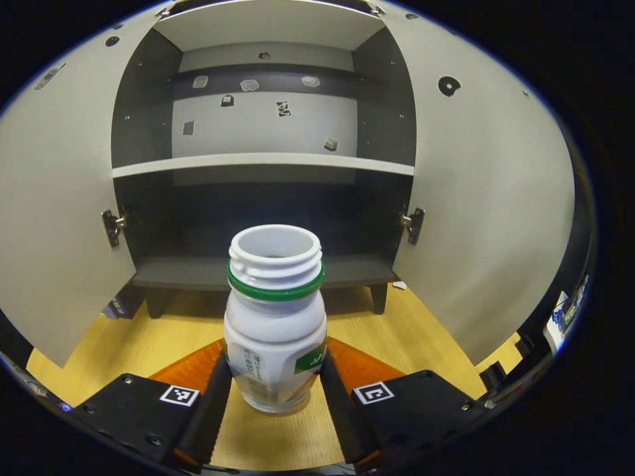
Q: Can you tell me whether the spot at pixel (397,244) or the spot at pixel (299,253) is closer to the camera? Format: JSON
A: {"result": "spot at pixel (299,253)"}
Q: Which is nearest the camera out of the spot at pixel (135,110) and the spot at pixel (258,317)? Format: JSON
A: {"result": "spot at pixel (258,317)"}
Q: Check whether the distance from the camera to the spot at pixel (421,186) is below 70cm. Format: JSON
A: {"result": true}
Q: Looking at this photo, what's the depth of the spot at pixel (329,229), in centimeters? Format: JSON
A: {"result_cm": 45.9}
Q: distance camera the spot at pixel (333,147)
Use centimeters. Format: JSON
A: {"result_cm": 51.1}
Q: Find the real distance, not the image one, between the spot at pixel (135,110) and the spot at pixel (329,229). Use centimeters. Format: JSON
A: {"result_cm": 49.1}
